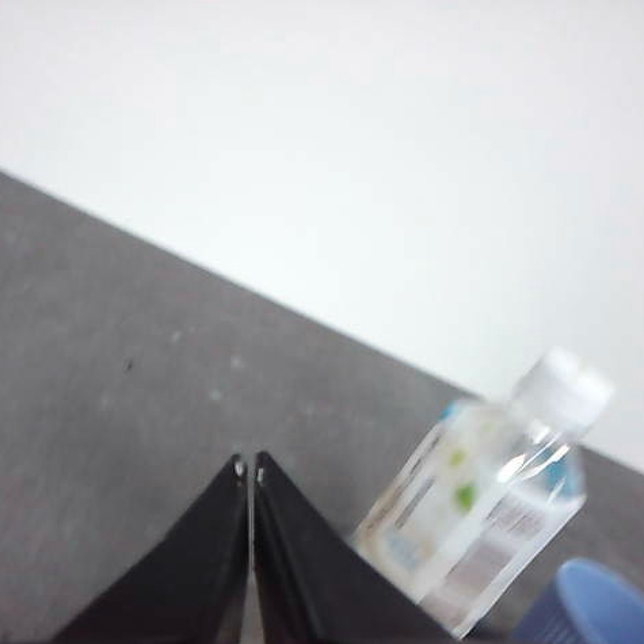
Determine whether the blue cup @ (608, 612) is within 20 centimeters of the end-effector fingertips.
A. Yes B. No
B. No

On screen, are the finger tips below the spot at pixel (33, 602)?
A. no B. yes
A. no

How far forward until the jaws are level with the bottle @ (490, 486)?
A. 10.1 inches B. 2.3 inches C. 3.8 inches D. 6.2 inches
C. 3.8 inches

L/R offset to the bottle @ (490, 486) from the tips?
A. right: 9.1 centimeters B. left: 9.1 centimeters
A. right: 9.1 centimeters

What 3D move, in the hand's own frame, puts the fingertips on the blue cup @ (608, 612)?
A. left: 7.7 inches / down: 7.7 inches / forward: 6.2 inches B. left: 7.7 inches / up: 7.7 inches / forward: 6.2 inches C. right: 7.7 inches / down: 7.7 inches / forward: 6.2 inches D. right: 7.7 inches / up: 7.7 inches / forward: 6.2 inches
C. right: 7.7 inches / down: 7.7 inches / forward: 6.2 inches

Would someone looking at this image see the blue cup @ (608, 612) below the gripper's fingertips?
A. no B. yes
B. yes

